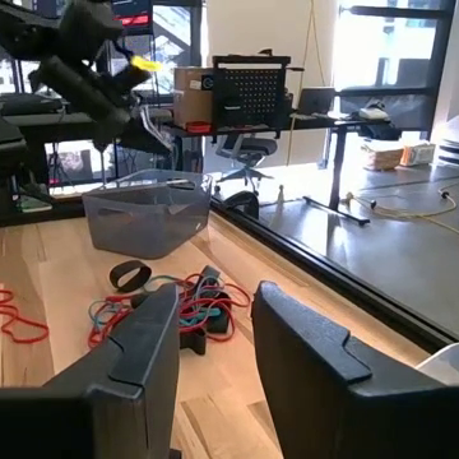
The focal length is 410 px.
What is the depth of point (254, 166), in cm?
357.0
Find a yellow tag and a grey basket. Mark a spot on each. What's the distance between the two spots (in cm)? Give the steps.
Yellow tag: pixel (149, 65), depth ≈ 55.7 cm
Grey basket: pixel (145, 211), depth ≈ 54.5 cm
Offset in the image plane ≈ 19.7 cm
Depth offset = 55.7 - 54.5 = 1.2 cm
Distance = √(offset in the image plane² + depth offset²) = √(19.7² + 1.2²) = 19.7 cm
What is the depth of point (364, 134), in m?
3.29
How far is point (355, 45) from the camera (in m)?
4.29
